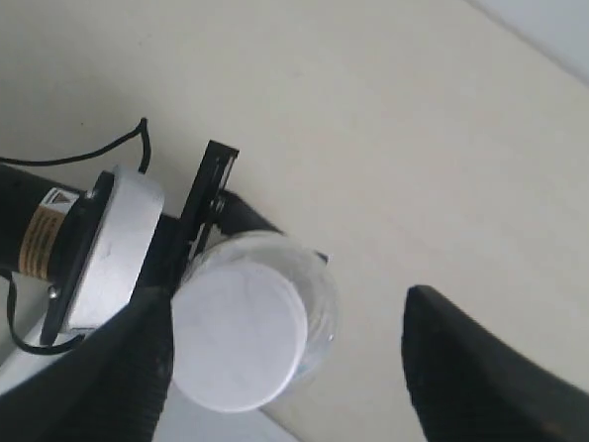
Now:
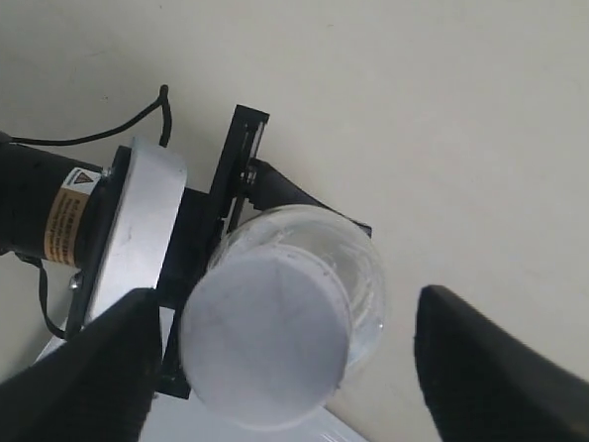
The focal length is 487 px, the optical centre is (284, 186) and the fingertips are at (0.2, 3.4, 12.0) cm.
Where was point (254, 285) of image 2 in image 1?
[228, 292]
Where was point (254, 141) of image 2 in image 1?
[224, 173]
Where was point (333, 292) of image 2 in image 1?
[294, 304]
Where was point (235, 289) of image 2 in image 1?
[212, 295]
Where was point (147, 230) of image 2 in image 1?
[125, 248]
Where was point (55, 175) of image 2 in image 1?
[34, 194]
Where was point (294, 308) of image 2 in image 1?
[262, 313]
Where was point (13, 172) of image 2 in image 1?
out of view
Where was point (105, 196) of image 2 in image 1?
[85, 216]
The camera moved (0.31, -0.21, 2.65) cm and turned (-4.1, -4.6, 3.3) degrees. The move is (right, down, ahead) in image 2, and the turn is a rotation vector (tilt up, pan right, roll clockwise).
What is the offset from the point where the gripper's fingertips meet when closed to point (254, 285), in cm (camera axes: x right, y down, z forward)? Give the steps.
In image 1: (228, 292)
Lens distortion: small
With the camera's turn undone = (228, 292) rotated by (4.1, 4.6, -3.3) degrees = (273, 257)
Parallax in y = 257 - 285 = -28 px
Pixels from centre = 257 - 186 = 71 px
Depth = (focal length * move down - pixels from centre * move ahead) / parallax = (487 * (-0.21) - 71 * 2.65) / (-28) = (-102.27 - 188.15) / (-28) = -290.42 / (-28) = 10.4 cm
Right of the camera = (x - centre x) * depth / focal length = (254 - 284) * 10.4 / 487 = -0.6 cm
Down from the camera = (y - centre y) * depth / focal length = (285 - 186) * 10.4 / 487 = 2.1 cm
Offset = (right, down, depth) - fingertips = (-0.6, 2.1, 10.4) - (0.2, 3.4, 12.0) = (-0.8, -1.3, -1.6) cm
If I closed now, would that point be between the fingertips? maybe
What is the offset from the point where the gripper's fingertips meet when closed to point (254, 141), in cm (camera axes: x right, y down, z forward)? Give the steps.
In image 1: (224, 173)
Lens distortion: small
With the camera's turn undone = (224, 173) rotated by (4.1, 4.6, -3.3) degrees = (262, 141)
Parallax in x = 262 - 254 = 8 px, too small to triangulate
Estimated depth ≈ 26.5 cm
Right of the camera = (x - centre x) * depth / focal length = (254 - 284) * 26.5 / 487 = -1.6 cm
Down from the camera = (y - centre y) * depth / focal length = (141 - 186) * 26.5 / 487 = -2.4 cm
Offset = (right, down, depth) - fingertips = (-1.6, -2.4, 26.5) - (0.2, 3.4, 12.0) = (-1.8, -5.8, 14.5) cm
If I closed now, would that point be between the fingertips? no
